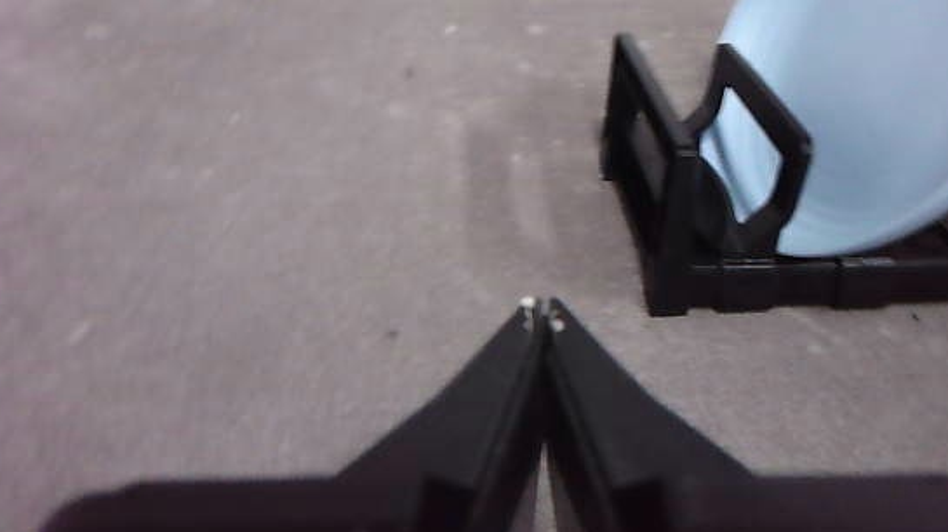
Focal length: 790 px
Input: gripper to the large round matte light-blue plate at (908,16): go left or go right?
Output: Right.
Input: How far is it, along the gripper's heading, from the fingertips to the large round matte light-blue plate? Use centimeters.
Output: 23.0 centimetres.
